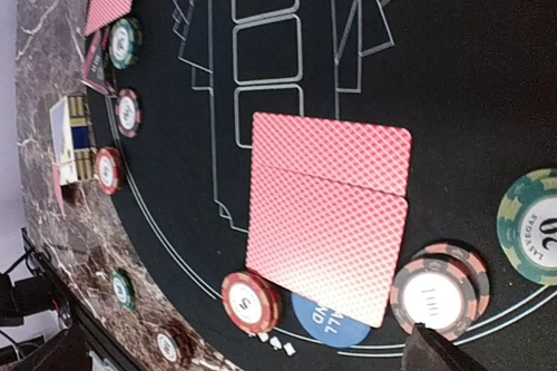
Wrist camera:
**Which way in the image, up or down, should the robot move the green chip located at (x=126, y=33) to put it at the red-backed card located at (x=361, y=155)?**
Down

**Assume the gripper stays where it is. Does the red-backed card need to move right to align with it? (yes/no)**
No

**which way should the gripper go, right or left, to give the green chip more room?**
Right

**compared to the red-backed card, is the green chip farther from or closer to the camera?**
Farther

